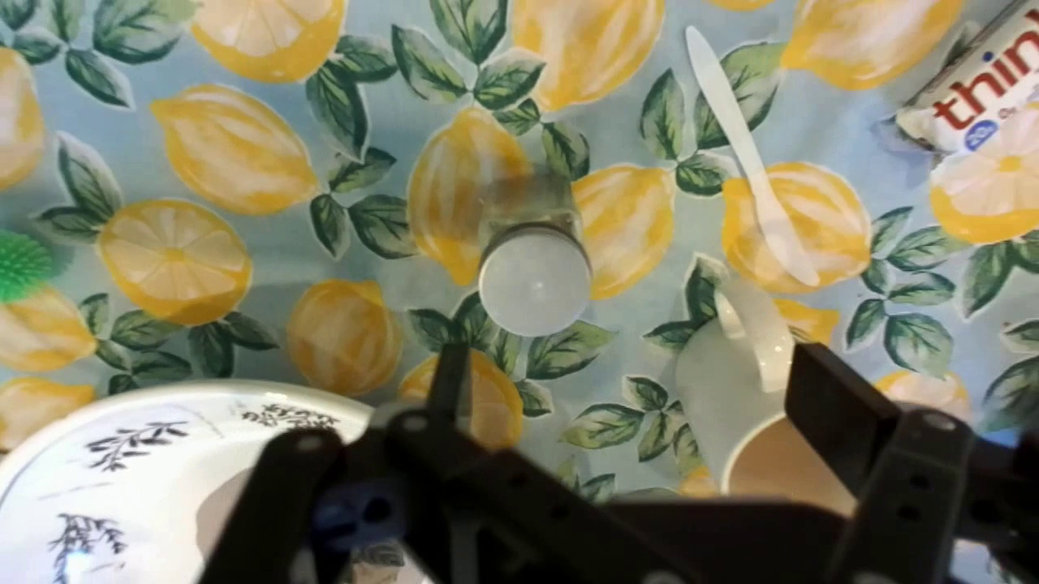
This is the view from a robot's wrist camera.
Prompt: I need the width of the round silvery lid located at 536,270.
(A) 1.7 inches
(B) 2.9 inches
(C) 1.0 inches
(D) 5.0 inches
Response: (A) 1.7 inches

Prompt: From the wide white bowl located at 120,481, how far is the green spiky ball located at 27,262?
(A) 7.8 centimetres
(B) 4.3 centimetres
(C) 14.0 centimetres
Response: (C) 14.0 centimetres

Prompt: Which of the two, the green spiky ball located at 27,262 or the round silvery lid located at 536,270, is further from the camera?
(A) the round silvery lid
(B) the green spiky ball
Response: (B) the green spiky ball

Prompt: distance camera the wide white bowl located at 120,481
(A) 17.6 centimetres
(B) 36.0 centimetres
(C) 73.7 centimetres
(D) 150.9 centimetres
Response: (B) 36.0 centimetres

